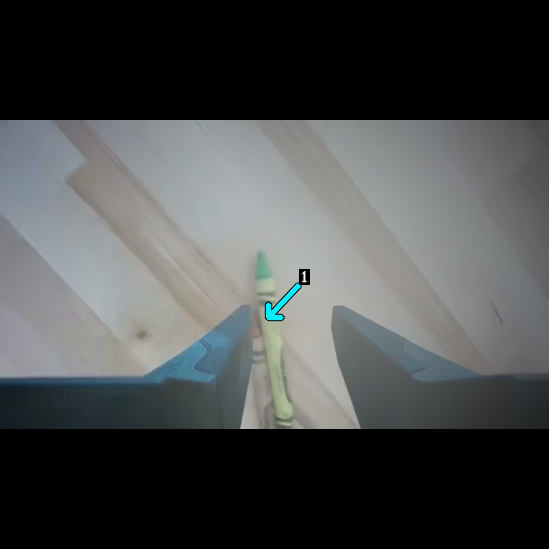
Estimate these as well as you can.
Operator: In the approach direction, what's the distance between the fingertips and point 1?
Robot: 0.7 inches
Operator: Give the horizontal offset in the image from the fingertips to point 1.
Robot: 0.5 inches left
